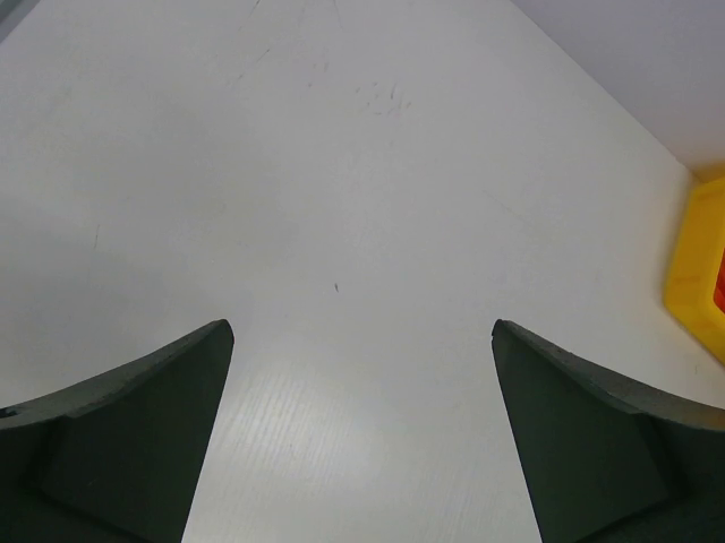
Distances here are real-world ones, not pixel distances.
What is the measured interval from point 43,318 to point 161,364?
248 mm

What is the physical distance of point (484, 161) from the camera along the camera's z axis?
0.474 m

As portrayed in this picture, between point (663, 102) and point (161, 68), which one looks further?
point (663, 102)

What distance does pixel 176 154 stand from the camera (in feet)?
1.111

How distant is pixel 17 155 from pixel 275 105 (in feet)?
0.623

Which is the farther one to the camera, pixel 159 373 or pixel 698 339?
pixel 698 339

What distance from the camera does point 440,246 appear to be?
0.432 meters

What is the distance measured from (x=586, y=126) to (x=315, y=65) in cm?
36.1

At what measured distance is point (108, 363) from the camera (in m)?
0.300

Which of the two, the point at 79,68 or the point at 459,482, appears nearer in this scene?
the point at 79,68

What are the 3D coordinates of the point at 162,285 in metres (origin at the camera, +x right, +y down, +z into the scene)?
(-0.147, 0.005, 0.321)

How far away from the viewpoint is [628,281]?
1.803 ft

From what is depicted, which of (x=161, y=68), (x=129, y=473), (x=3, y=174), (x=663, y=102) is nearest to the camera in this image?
(x=129, y=473)

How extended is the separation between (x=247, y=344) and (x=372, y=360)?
107 millimetres

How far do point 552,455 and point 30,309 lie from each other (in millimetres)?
320

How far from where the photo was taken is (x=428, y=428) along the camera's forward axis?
398 millimetres

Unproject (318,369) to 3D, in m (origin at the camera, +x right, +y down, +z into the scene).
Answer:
(-0.038, 0.074, 0.362)

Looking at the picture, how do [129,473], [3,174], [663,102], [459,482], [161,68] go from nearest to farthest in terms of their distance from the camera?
[129,473], [3,174], [161,68], [459,482], [663,102]

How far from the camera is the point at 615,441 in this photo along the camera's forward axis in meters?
0.077

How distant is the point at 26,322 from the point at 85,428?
0.896 ft

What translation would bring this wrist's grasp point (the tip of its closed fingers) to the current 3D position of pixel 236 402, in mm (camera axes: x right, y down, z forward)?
(-95, 75, 182)

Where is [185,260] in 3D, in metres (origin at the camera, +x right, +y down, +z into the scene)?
(-0.134, -0.013, 0.331)

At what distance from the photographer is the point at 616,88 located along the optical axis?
596 millimetres

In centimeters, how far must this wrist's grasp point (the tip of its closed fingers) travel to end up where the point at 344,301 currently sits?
23.2

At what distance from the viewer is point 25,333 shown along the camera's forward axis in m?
0.284

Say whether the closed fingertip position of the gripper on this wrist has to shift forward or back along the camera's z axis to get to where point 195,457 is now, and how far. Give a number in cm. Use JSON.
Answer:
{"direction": "back", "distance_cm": 3.0}

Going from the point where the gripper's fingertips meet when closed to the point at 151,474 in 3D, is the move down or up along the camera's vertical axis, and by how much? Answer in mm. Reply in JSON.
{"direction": "down", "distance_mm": 25}
